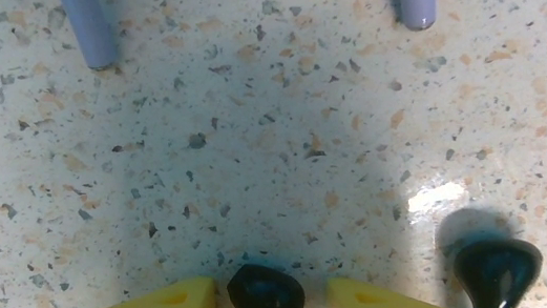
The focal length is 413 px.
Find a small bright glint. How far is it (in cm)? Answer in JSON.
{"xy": [436, 196], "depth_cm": 8.6}
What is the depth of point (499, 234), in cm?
8.8
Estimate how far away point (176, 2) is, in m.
0.079
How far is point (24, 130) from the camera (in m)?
0.086
